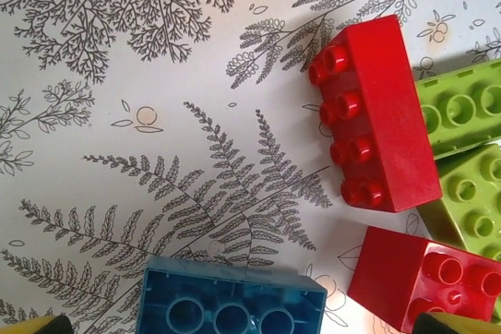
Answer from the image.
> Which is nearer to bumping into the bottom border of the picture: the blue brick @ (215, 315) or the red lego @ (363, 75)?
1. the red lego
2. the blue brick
2
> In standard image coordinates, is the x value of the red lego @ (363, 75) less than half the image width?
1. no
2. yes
1
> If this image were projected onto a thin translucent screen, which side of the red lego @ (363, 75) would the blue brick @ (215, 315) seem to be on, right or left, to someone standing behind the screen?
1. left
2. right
2
